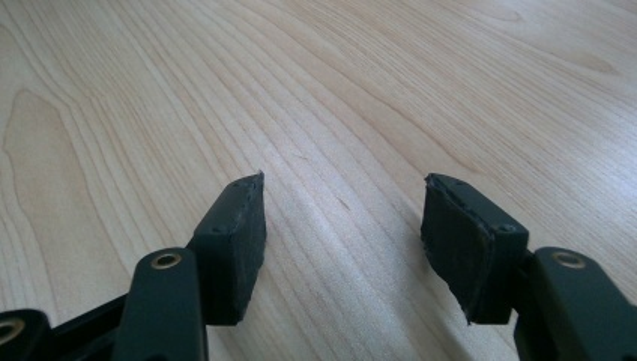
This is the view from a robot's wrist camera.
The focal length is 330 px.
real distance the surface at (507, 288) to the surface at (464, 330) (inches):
1.4
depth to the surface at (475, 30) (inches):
6.5
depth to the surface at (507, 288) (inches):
2.6
